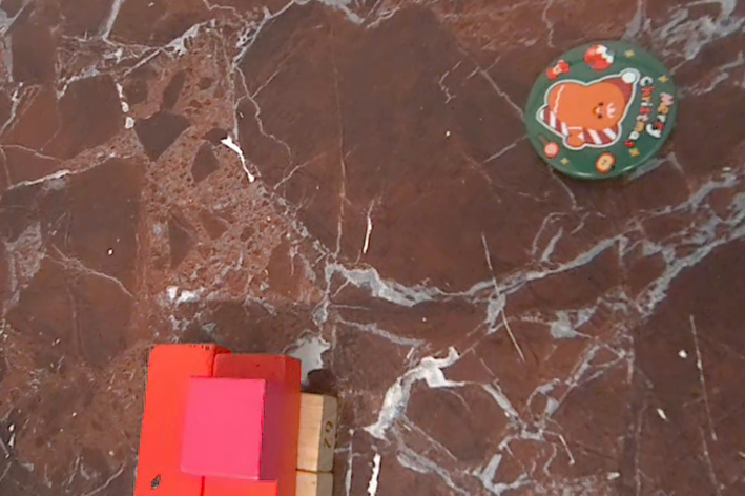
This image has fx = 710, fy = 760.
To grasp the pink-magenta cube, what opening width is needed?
33 millimetres

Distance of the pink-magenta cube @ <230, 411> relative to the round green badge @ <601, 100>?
163 millimetres

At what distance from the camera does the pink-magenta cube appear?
237 millimetres

